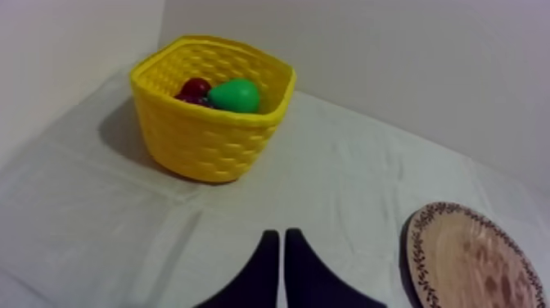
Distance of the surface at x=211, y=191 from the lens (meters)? 0.383 meters
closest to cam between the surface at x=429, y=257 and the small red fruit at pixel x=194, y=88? the surface at x=429, y=257
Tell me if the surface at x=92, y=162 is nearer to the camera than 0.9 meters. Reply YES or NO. YES
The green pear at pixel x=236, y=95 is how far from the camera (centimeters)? 44.9 centimeters
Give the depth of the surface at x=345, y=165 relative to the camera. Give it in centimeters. 48.6 centimeters
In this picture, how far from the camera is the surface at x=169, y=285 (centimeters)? 27.1 centimeters
